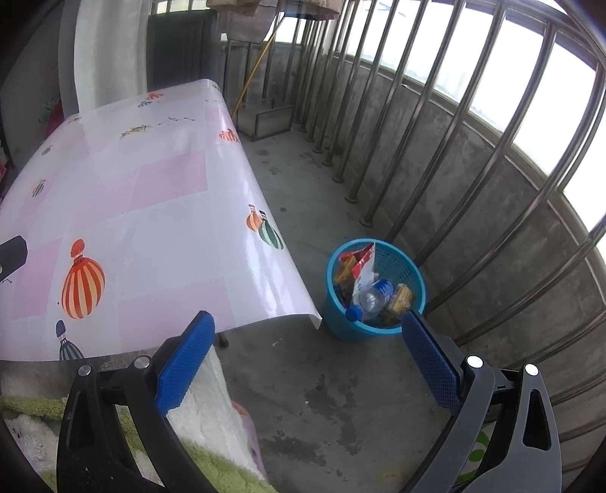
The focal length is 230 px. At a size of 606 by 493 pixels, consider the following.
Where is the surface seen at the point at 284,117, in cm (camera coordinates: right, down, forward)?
(-14.3, -78.7, 124.2)

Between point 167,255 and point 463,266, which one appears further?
point 463,266

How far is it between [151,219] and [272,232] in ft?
0.390

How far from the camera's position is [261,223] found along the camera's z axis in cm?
20.7

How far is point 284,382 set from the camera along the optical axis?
48.7cm

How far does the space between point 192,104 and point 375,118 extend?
2.343ft

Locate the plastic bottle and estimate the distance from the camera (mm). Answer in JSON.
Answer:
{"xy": [370, 299], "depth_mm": 408}

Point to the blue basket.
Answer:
[341,321]

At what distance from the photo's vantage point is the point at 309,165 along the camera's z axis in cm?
110.2

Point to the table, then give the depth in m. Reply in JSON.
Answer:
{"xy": [158, 228], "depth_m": 0.177}

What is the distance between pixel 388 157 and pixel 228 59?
123.5 cm

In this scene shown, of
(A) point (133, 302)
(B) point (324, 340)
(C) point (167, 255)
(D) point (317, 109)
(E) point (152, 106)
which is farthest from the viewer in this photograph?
(D) point (317, 109)

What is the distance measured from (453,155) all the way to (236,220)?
68.4 cm

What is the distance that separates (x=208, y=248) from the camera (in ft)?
0.578

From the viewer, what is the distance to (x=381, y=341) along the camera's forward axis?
23.63 inches

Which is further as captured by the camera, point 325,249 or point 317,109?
point 317,109

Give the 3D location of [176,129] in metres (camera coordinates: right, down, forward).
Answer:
(-0.211, -0.190, 0.293)

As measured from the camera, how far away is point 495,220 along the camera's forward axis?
489 millimetres

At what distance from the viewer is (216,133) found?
294 mm

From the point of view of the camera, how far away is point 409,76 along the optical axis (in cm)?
56.5
